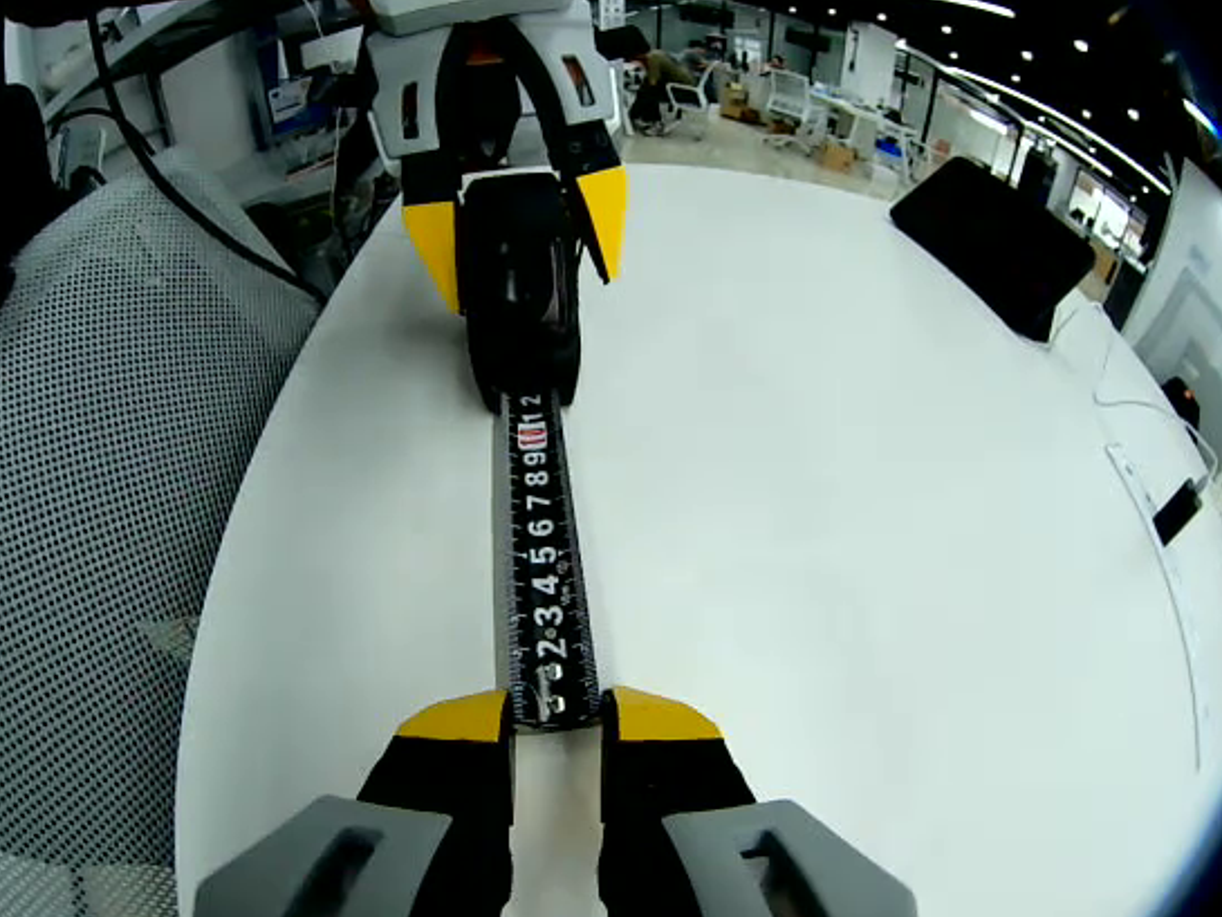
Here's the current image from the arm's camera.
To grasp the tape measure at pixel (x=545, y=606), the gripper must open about 2cm.
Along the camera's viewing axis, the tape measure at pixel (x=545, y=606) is 13cm out.
